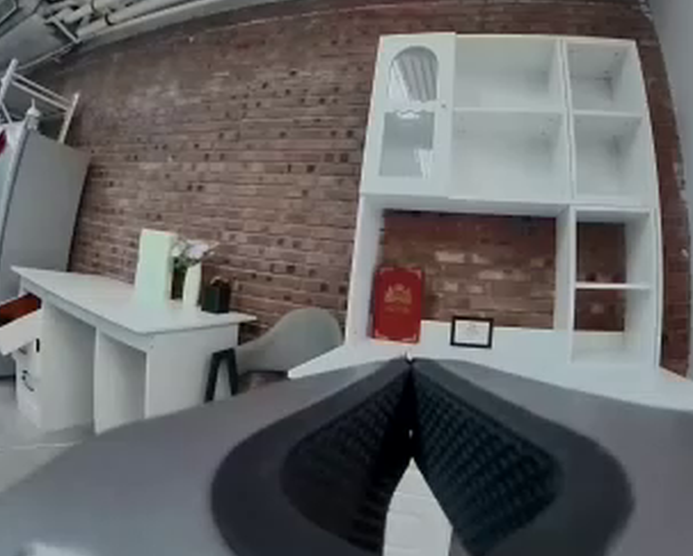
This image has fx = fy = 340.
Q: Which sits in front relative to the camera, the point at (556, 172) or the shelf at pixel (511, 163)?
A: point at (556, 172)
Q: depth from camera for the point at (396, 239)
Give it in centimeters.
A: 144.2
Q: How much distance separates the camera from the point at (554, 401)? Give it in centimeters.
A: 7.7
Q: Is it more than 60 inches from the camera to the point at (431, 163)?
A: no
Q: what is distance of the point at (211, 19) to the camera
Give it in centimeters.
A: 192.0
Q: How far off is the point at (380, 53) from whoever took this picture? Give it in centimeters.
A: 114.7
